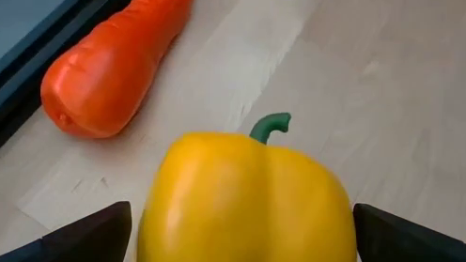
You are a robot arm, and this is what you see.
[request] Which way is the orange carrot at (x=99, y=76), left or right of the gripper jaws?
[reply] left
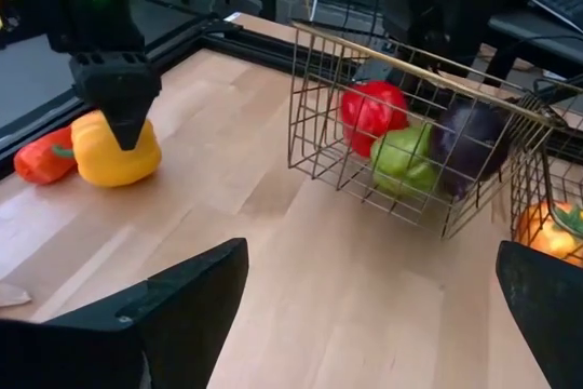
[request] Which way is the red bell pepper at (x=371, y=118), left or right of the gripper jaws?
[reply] right
